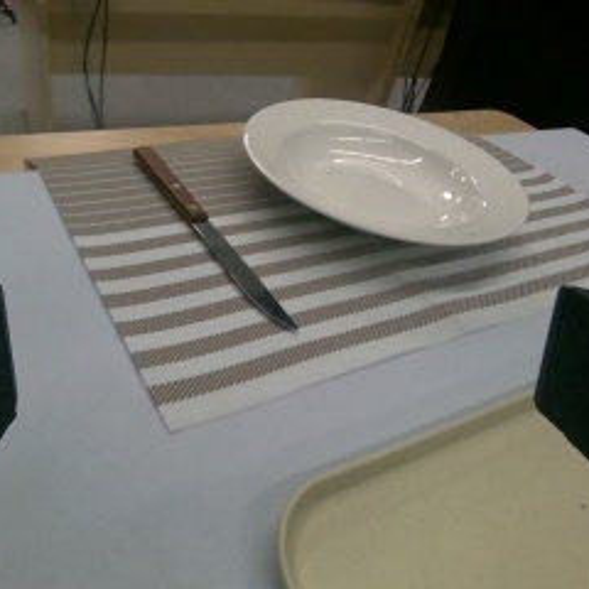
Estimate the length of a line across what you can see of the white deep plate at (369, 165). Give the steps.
Physical size ≈ 20.5 cm
Opposite edges: (247, 131), (527, 215)
Size in pixels = √((527 - 247)² + (215 - 131)²) = 292 px
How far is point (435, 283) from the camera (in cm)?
34.8
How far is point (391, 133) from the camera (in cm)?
45.9
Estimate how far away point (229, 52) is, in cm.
168.1
